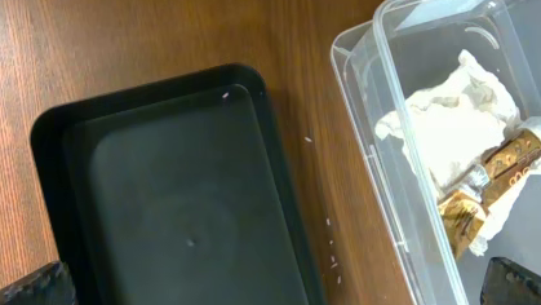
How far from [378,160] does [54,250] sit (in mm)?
294

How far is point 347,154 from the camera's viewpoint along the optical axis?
0.393m

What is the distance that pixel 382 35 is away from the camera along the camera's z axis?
29.2 centimetres

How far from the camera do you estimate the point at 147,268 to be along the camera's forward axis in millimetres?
366

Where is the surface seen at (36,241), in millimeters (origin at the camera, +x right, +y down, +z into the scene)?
(-195, 74, 358)

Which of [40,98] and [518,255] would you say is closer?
[40,98]

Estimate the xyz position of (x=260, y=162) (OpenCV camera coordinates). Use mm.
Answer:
(-9, 8, 380)

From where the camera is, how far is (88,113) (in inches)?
13.94

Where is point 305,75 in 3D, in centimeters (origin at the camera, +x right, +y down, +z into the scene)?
(3.3, -7.3, 39.1)

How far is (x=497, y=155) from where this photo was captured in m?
0.368

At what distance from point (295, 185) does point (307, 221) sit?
0.040 m

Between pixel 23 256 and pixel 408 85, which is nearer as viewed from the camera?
pixel 23 256

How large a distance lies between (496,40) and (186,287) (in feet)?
1.252

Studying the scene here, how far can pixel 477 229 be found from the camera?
0.364 m

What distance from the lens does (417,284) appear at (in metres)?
0.393

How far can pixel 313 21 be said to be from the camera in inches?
15.53

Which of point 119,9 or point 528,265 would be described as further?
point 528,265

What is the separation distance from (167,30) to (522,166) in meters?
0.344

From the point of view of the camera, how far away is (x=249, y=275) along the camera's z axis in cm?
37.6

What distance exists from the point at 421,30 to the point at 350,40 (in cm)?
7.2

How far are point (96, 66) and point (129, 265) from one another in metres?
0.175
